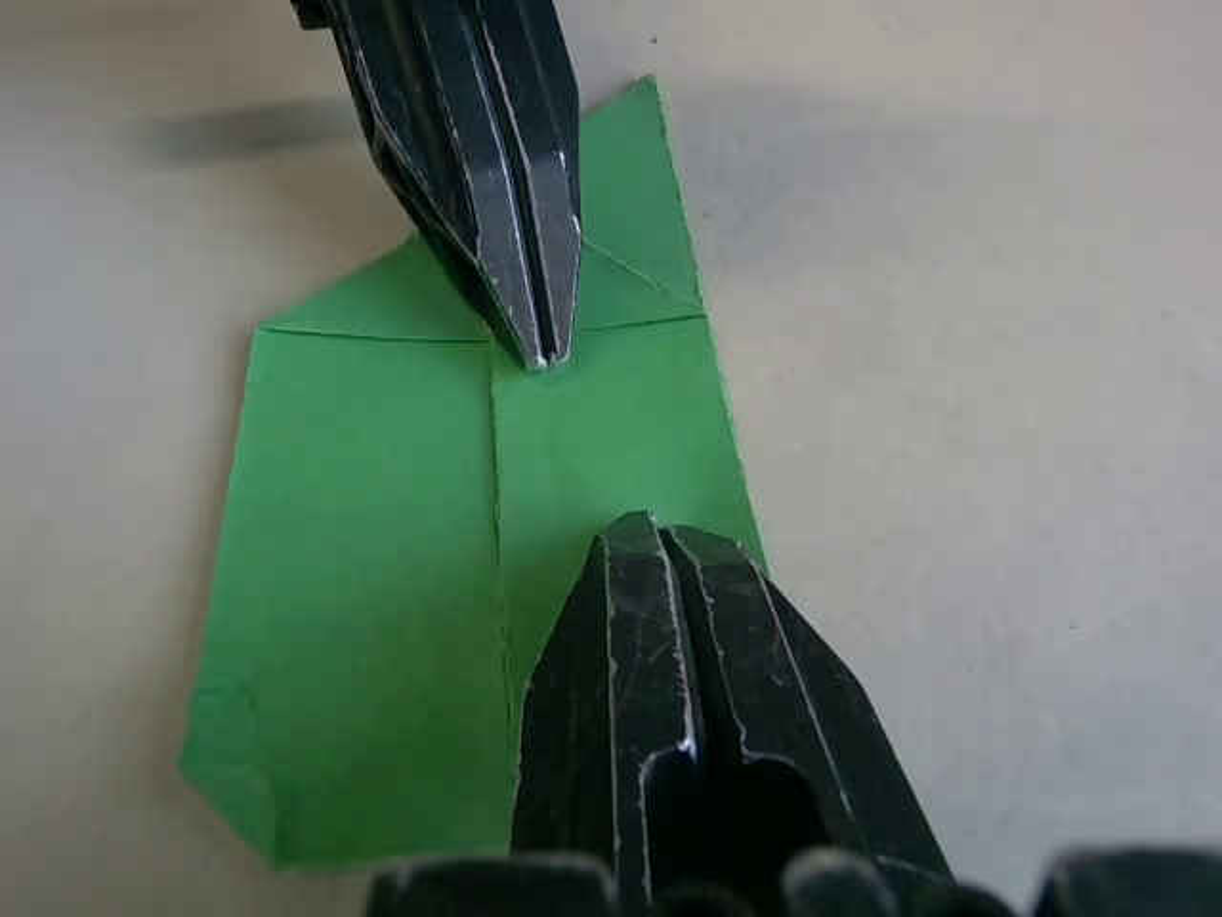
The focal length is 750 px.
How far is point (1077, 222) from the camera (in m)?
0.144
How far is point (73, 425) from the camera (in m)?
0.110
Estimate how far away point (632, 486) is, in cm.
11.2
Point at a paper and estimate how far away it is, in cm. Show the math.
Location: (422, 488)
Edge pixels: (191, 710), (717, 373)
Size in pixels = sqrt((717 - 191)^2 + (710 - 373)^2) = 625 px
Physical size: about 8.8 cm
Distance = focal length * physical size / size in pixels = 750 * 8.8 / 625 = 10.6 cm
